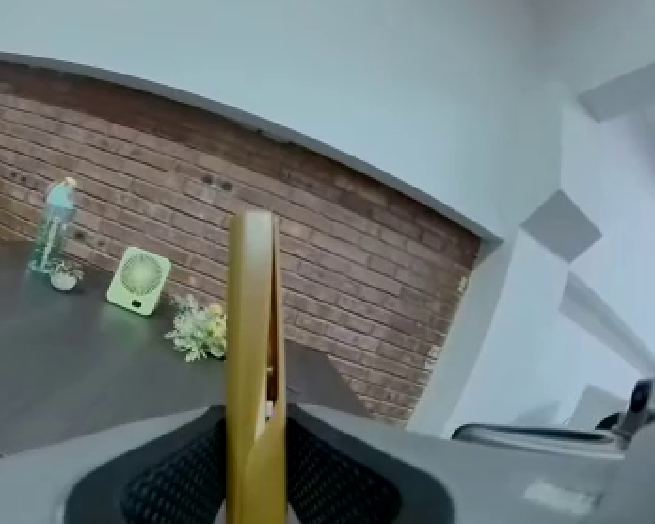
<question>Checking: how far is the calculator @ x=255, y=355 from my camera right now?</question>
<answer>93 mm</answer>
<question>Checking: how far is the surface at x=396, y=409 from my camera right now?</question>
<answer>1163 mm</answer>
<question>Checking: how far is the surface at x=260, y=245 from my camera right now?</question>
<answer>105 mm</answer>
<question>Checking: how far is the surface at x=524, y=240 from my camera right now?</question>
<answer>1087 mm</answer>
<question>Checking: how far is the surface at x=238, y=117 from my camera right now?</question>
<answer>863 mm</answer>
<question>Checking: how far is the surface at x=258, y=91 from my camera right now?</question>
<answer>821 mm</answer>
